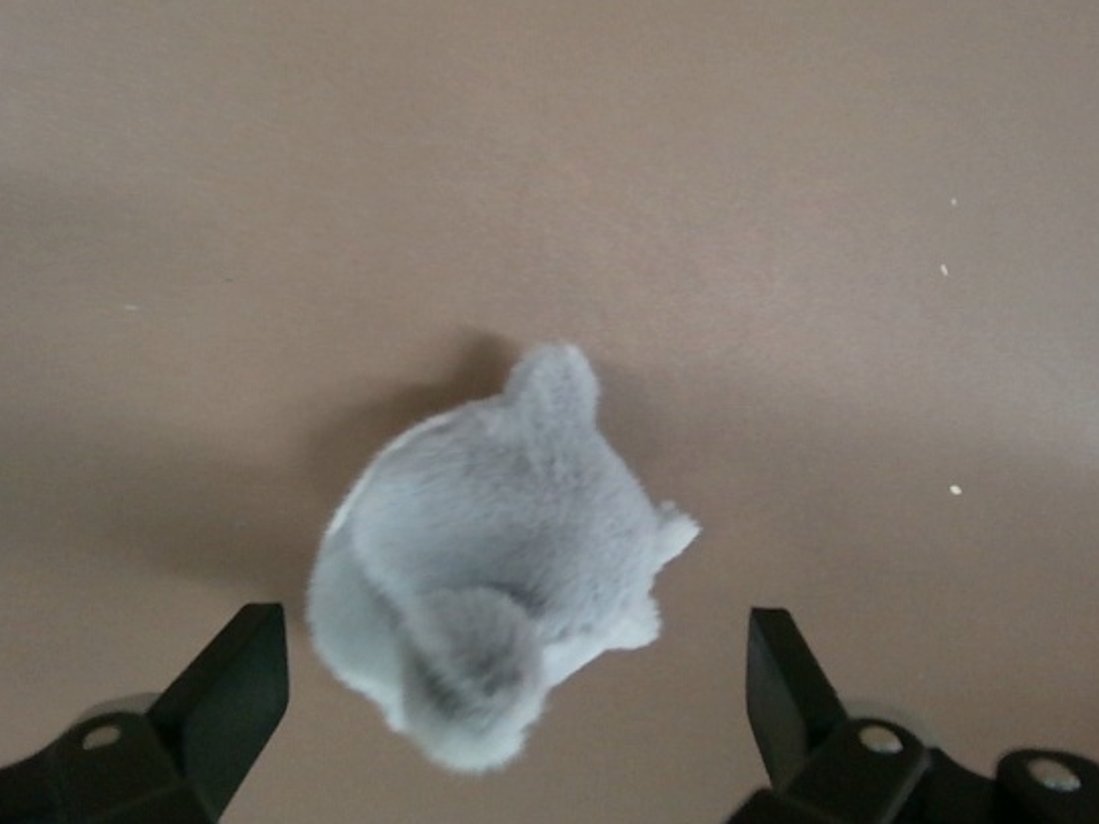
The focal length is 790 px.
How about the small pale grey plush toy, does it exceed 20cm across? no
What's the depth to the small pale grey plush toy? 18cm
